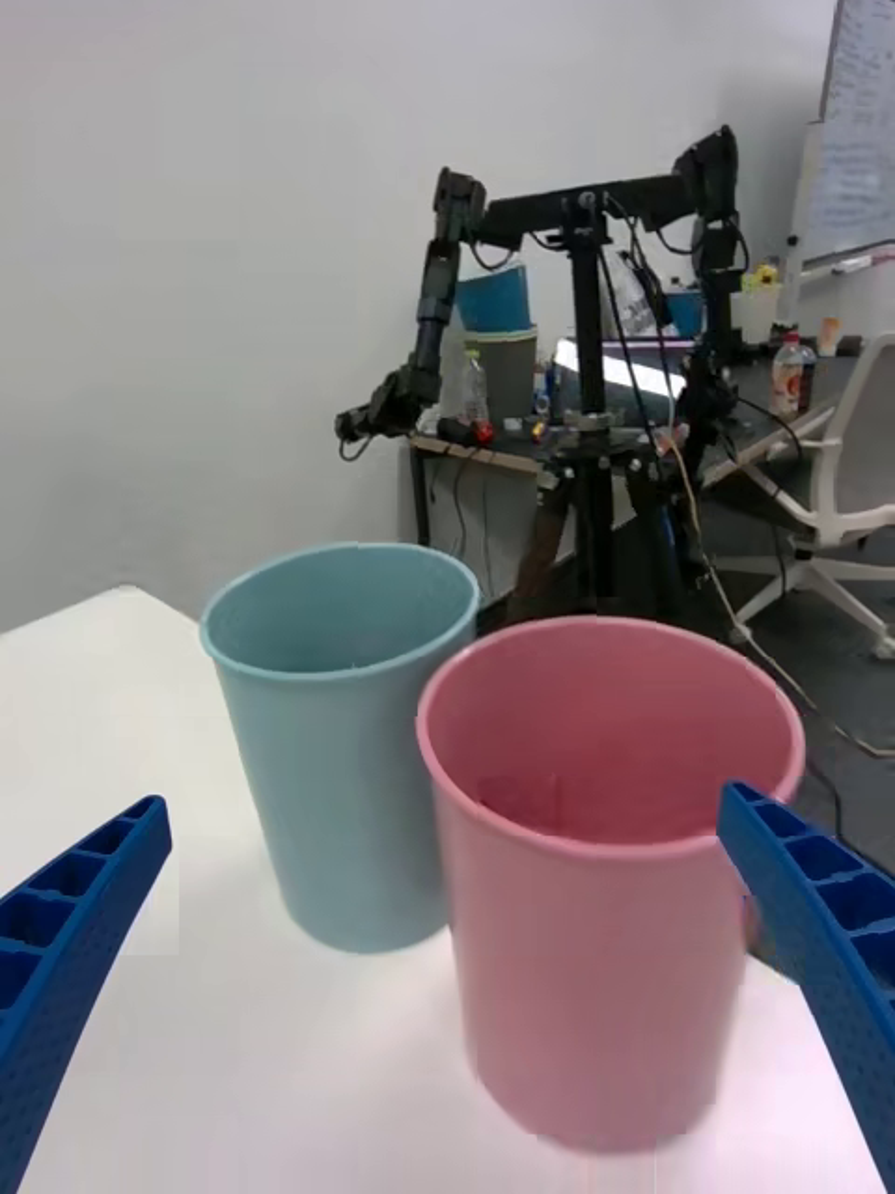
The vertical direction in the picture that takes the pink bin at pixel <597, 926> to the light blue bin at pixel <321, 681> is up.
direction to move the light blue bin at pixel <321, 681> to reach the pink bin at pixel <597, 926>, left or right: right
